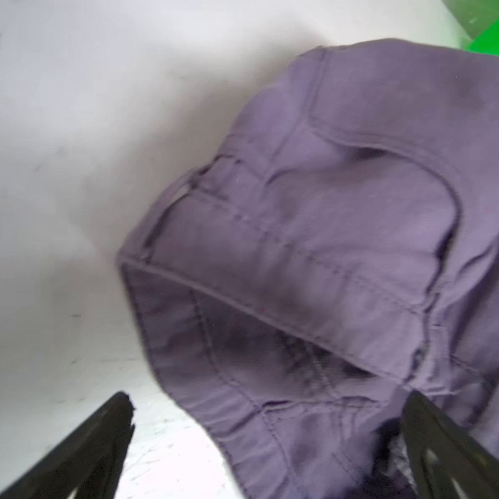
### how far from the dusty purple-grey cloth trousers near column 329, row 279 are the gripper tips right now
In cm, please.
5.1

